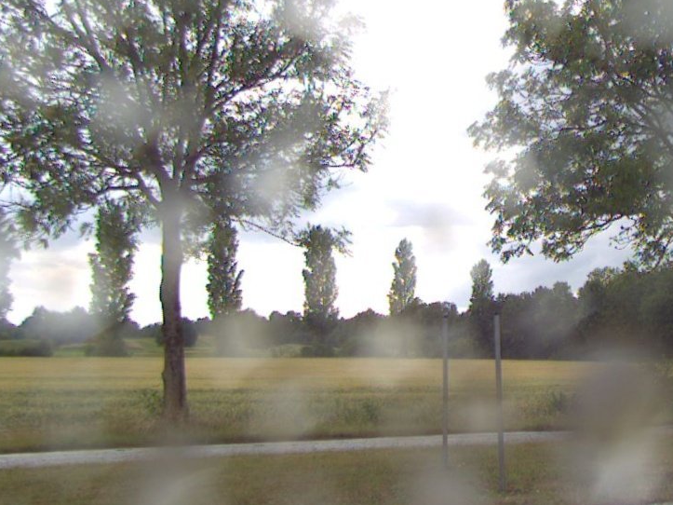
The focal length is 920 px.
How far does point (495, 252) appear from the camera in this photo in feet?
65.5

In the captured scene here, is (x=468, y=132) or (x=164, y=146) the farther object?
(x=468, y=132)

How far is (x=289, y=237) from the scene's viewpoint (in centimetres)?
1758

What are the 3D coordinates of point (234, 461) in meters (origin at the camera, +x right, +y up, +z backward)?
(-1.25, -2.52, -11.65)

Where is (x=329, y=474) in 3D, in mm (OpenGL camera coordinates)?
(-68, -2502, -10751)

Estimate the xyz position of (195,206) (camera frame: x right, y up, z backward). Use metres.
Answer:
(-2.33, 0.73, -16.16)

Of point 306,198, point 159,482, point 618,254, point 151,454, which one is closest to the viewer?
point 159,482

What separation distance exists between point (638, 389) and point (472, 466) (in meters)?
11.7

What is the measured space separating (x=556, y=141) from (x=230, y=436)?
8.26 meters

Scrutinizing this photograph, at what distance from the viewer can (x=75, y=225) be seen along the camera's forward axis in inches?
729

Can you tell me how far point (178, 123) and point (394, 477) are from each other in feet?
22.9

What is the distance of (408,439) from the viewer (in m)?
13.8

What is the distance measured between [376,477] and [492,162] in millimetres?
9601

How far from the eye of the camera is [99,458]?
11906 millimetres

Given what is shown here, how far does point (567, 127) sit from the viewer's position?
1777 centimetres

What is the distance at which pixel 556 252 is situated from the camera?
23560 millimetres

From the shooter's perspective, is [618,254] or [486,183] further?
[618,254]

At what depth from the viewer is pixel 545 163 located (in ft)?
57.6

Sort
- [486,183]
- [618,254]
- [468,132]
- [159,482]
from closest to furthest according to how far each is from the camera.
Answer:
[159,482] < [486,183] < [468,132] < [618,254]

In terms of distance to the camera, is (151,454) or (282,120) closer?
(151,454)

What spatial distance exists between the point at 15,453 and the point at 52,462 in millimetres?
2063

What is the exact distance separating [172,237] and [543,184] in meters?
7.14

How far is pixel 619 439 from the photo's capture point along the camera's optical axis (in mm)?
13870
